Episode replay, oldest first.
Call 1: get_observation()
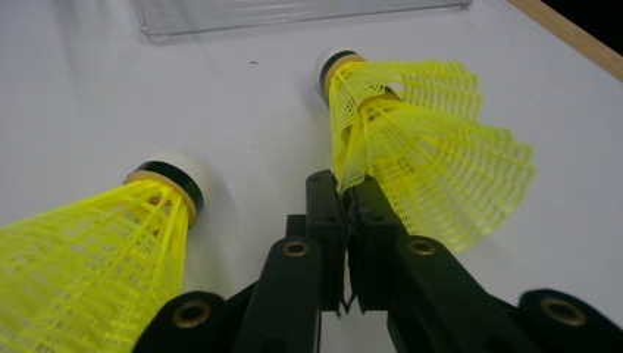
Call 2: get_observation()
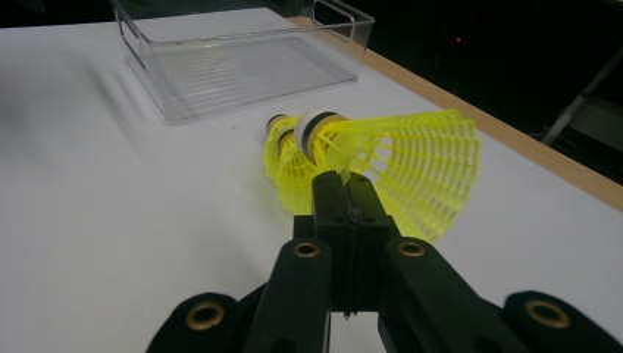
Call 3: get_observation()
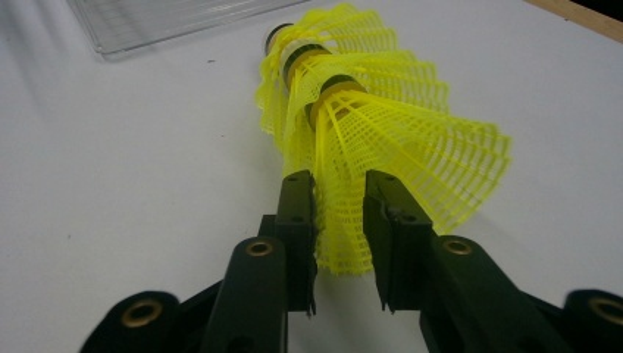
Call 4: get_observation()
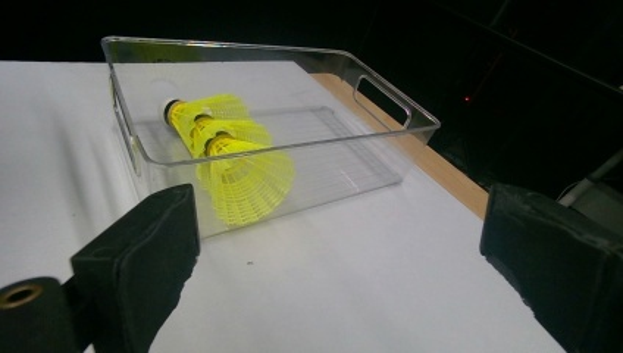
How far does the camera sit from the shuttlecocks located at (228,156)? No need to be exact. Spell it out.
one hundred eighty millimetres
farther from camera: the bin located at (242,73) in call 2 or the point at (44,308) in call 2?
the bin located at (242,73) in call 2
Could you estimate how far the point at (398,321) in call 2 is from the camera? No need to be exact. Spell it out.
sixty-eight millimetres
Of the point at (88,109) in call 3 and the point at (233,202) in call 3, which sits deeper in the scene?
the point at (88,109) in call 3
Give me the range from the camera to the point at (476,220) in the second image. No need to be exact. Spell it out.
two hundred seventy-three millimetres
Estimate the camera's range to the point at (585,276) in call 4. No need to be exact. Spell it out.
sixty-two millimetres
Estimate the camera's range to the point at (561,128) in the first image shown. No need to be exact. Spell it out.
one hundred ninety-four millimetres
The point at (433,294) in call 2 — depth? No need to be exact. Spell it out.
fifty-seven millimetres
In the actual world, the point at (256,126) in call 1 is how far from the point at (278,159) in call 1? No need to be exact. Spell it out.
twenty-two millimetres
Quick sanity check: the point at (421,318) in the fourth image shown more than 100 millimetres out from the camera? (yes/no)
yes
